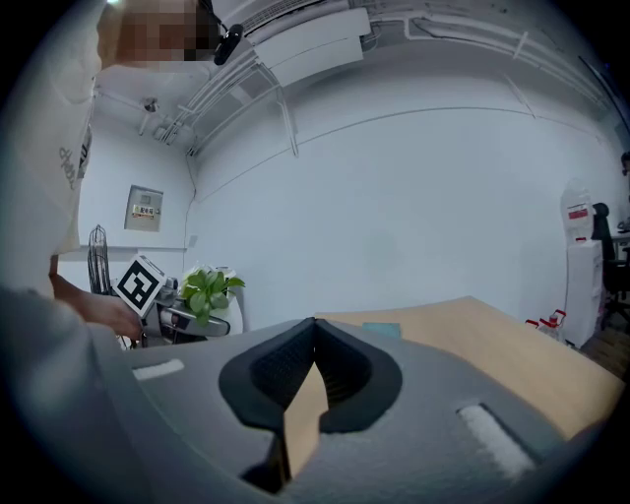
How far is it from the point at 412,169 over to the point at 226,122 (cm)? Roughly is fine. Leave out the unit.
218
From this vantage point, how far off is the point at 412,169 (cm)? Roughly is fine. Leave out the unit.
80
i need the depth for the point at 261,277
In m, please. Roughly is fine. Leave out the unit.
1.21
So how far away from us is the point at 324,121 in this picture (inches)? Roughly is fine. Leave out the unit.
42
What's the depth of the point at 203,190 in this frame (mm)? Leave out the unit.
1669
